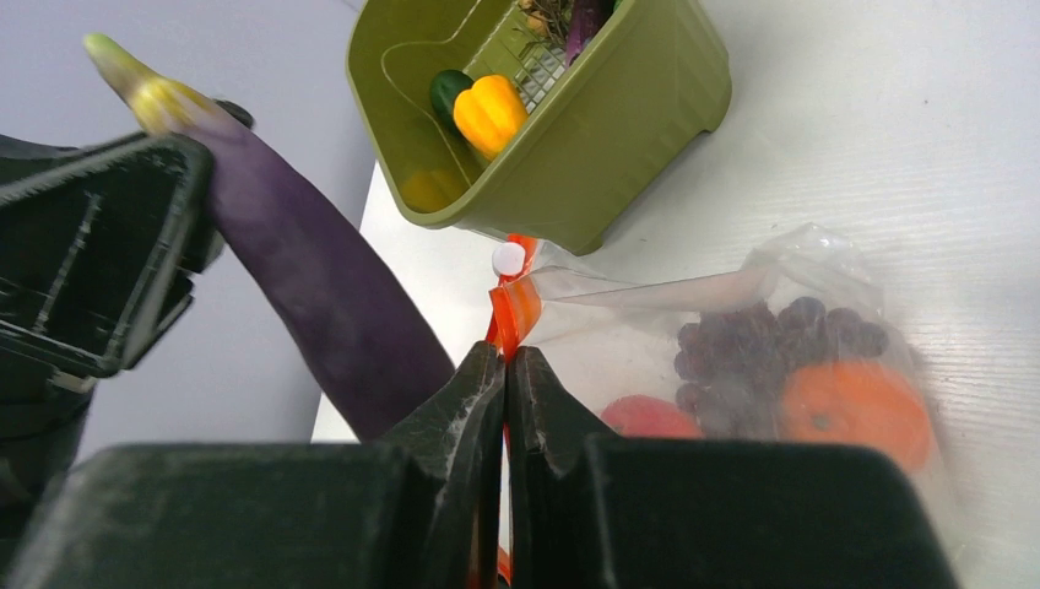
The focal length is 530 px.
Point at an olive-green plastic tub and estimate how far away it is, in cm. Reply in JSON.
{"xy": [640, 95], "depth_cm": 36.3}
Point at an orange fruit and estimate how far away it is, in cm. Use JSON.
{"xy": [854, 404], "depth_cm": 30.8}
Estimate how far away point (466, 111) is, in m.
0.534
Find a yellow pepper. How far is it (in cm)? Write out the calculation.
Pixel: (488, 113)
Endpoints: (466, 137), (514, 88)
Size in pixels = √((514 - 466)² + (137 - 88)²) = 69 px
True size ≈ 6.8 cm
Depth = focal length · true size / size in pixels = 530 · 6.8 / 69 = 52.2 cm
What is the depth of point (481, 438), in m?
0.090
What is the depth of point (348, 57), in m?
0.573
